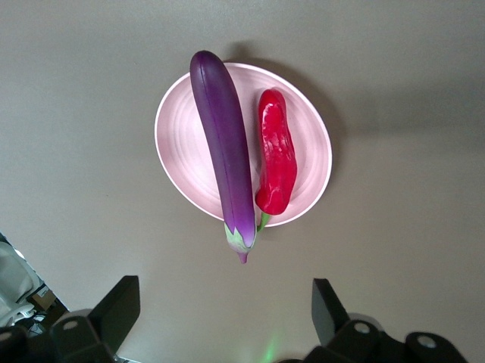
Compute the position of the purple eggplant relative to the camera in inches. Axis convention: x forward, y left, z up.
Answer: (11.0, 0.8, 1.2)
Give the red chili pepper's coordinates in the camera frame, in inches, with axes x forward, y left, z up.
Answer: (11.1, -1.2, 1.1)
